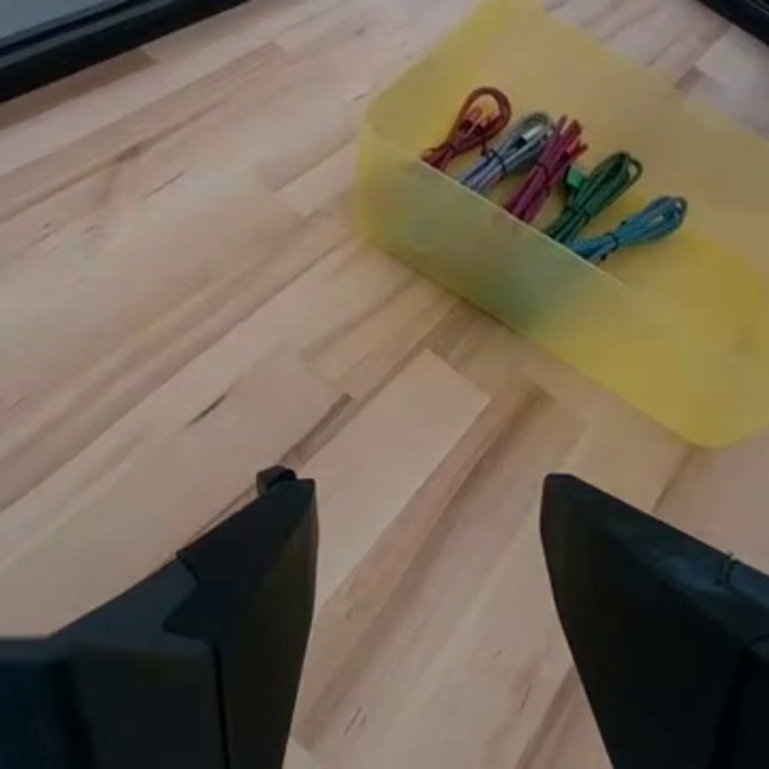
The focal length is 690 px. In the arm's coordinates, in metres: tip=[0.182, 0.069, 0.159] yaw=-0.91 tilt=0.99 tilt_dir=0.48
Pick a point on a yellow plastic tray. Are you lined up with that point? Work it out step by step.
Yellow plastic tray: pixel (763, 255)
Going straight down, the gripper lands at: (278, 716)
Offset right in the picture ≈ 0.269 m
Offset up in the picture ≈ 0.265 m
Picture right, in the arm's axes = (cos(yaw), sin(yaw)) = (cos(-0.91), sin(-0.91)) = (0.614, -0.790)
Picture up, in the arm's axes = (-sin(yaw), cos(yaw)) = (0.790, 0.614)
Move = offset right · picture right + offset up · picture up = 0.269 · (0.614, -0.790) + 0.265 · (0.790, 0.614) = (0.375, -0.050) m
Target = tip + move = (0.182, 0.069) + (0.375, -0.050) = (0.557, 0.019) m
Length of the move = √(0.375² + (-0.050)²) = 0.378 m
Lined up (within 0.02 m)? 0.378 ≥ 0.02, so no
